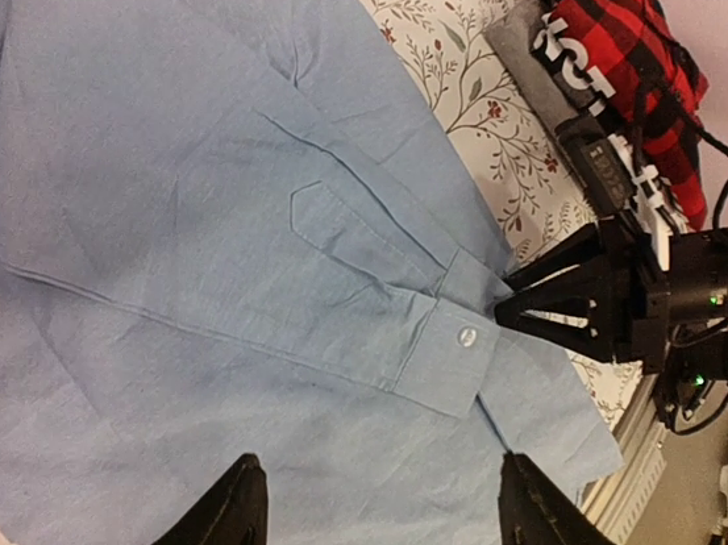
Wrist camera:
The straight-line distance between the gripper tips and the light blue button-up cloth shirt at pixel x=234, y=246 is 15.5 centimetres.
